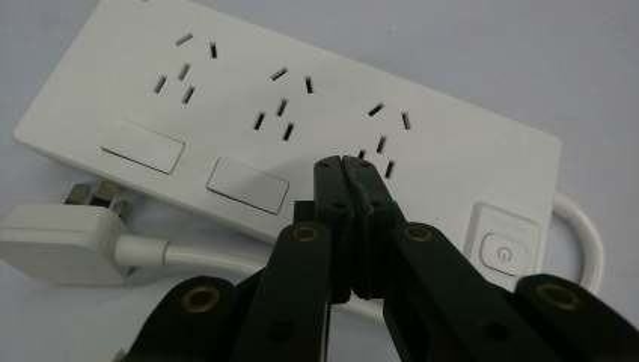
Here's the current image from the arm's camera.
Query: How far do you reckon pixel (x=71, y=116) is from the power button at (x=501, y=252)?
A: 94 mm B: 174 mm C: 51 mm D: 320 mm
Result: B
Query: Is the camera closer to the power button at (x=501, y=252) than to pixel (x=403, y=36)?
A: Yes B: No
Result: A
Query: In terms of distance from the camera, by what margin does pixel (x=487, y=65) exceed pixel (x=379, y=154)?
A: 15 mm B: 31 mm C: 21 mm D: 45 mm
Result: D
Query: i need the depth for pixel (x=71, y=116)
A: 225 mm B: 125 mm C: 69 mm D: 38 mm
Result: B
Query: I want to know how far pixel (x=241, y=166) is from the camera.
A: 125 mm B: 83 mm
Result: A
